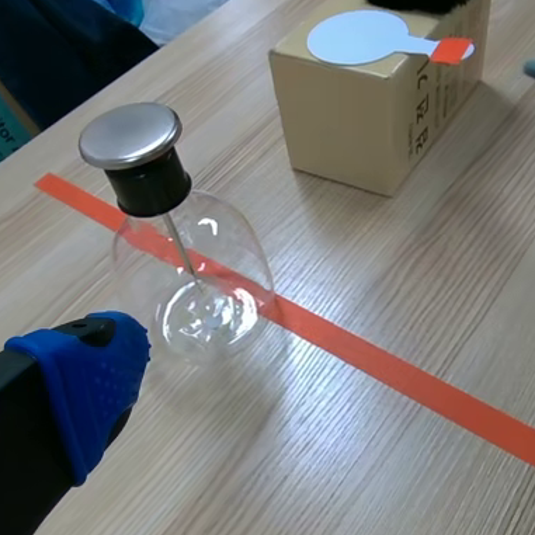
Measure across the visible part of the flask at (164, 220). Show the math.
True size ≈ 16.0 cm
Edge pixels: (110, 110), (231, 353)
Size in the image = √((231 - 110)² + (353 - 110)²) = 271 px
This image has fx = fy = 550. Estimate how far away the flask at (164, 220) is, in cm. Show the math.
Depth = focal length × true size / size in the image = 550 × 16.0 / 271 = 32.5 cm
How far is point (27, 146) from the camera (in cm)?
54.1
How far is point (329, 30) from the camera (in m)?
0.381
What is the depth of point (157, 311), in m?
0.328
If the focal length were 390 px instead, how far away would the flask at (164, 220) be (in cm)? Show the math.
Depth = focal length × true size / size in the image = 390 × 16.0 / 271 = 23.0 cm
